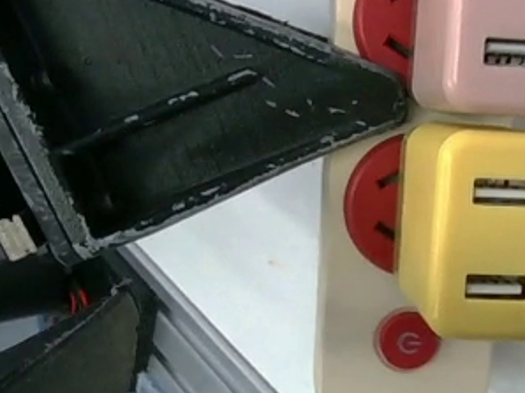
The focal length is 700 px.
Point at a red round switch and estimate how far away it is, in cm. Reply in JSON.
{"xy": [406, 341], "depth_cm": 17.2}
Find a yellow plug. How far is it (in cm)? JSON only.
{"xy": [485, 191], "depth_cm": 12.8}
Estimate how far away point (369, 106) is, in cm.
16.0
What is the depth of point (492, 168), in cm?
12.6
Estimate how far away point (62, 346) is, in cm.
11.2
